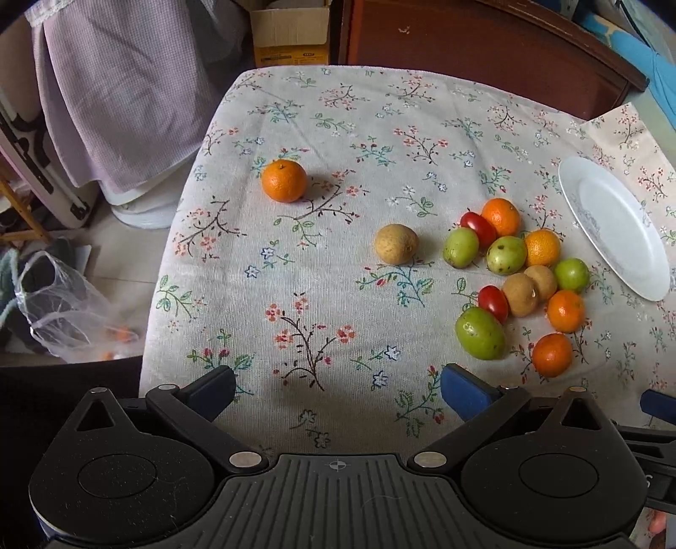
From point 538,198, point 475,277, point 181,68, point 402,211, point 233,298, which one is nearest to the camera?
point 233,298

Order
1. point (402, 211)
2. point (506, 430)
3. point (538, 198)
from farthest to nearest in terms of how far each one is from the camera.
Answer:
point (538, 198), point (402, 211), point (506, 430)

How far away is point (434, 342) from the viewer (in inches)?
7.44

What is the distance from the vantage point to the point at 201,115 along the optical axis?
0.426 m

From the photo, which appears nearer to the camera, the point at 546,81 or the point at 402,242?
the point at 402,242

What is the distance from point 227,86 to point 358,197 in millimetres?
401

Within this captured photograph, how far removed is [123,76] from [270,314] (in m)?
0.451

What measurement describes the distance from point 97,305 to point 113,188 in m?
0.215

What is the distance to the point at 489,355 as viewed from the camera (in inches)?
6.79

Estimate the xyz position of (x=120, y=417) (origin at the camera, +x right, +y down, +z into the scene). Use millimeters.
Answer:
(-60, 34, 66)

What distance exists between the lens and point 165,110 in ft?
1.276

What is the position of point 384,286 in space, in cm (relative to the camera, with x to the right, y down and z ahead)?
(2.9, -0.4, 20.3)

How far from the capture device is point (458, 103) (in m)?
0.314

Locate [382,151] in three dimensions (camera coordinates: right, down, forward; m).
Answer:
(0.039, -0.128, 0.265)

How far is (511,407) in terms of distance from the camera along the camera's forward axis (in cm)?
8.0

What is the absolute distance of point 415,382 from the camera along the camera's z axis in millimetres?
177

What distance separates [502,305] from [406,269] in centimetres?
7.0

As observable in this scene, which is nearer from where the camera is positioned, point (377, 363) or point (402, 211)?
point (377, 363)

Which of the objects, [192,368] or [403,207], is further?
[403,207]

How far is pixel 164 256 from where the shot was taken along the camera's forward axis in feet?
0.667

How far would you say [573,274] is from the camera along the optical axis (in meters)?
0.193

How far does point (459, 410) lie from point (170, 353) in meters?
0.160

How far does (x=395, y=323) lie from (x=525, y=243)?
0.123 meters
